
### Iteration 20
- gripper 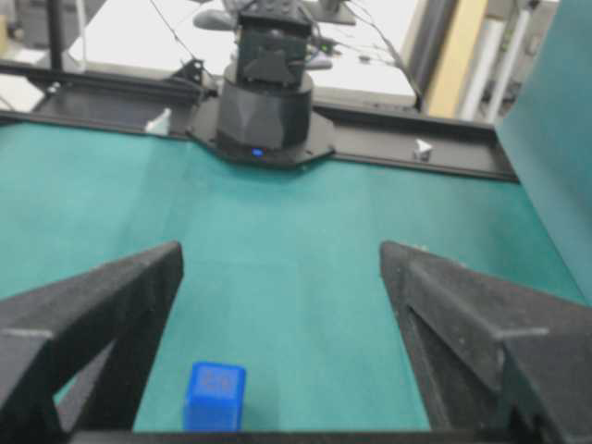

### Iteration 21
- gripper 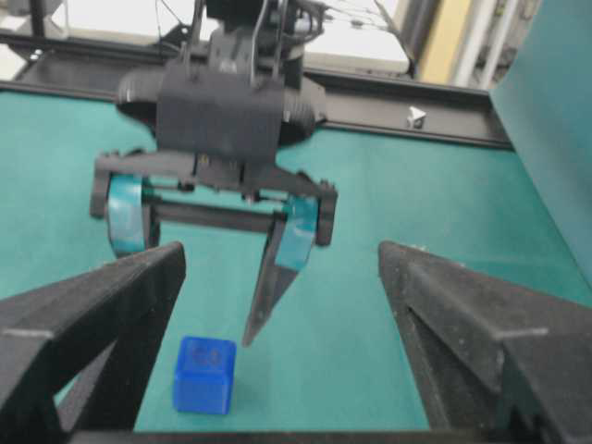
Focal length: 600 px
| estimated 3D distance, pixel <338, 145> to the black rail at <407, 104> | 16 cm |
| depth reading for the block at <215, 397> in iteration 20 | 41 cm |
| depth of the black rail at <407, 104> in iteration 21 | 84 cm |
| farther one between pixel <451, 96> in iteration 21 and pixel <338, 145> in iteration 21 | Pixel <451, 96> in iteration 21 |
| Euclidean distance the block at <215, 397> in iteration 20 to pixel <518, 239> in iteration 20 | 44 cm |
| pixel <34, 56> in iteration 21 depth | 79 cm |
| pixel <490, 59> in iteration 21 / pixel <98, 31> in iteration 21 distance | 114 cm |
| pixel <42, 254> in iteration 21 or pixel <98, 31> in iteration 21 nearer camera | Pixel <42, 254> in iteration 21 |
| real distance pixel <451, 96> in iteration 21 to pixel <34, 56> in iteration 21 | 57 cm |
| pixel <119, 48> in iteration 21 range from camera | 81 cm |
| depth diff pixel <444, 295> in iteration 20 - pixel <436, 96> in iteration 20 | -171 cm |
